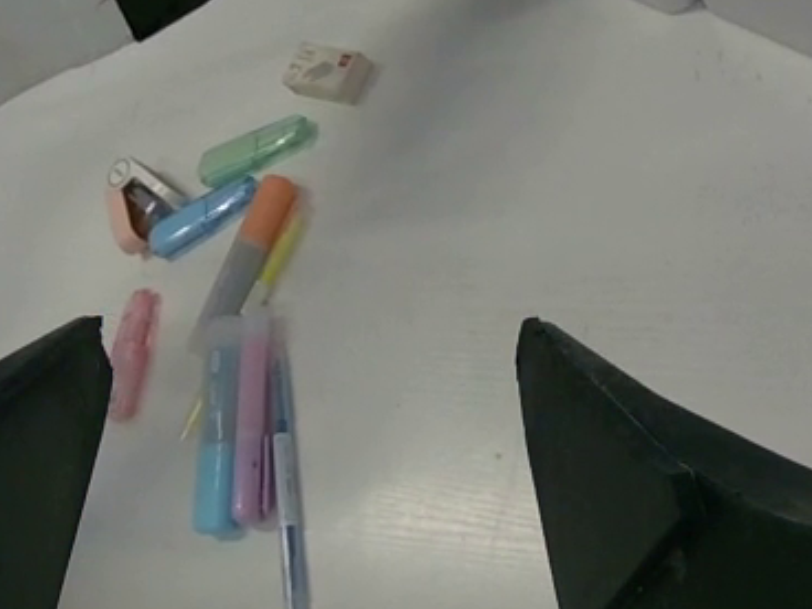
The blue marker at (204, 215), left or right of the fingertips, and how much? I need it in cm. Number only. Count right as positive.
-8.5
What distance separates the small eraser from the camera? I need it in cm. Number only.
53.9
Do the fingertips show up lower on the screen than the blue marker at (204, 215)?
yes
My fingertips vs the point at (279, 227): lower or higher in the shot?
lower
